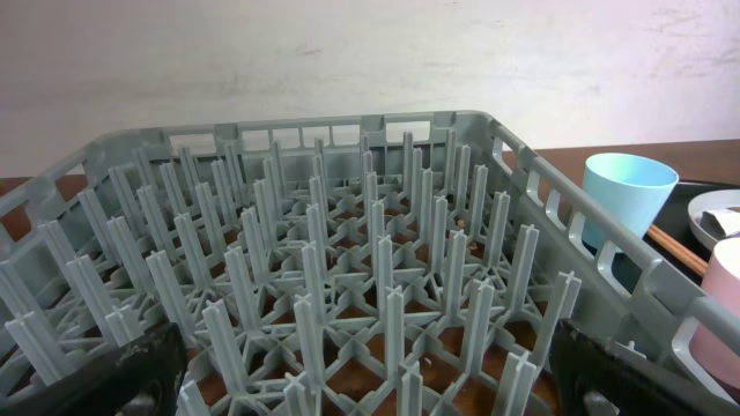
can u tell if the cup @ (620,194) is left or right of gripper right
Distance, please: fingertips to the brown wooden chopstick @ (685,254). Use cm. A rough figure will do. Leave out the unit. 42
How far is the cup @ (620,194) in front of your fingers, counting only the gripper's forward direction (cm)? A rough figure will do. Leave out the unit. 24
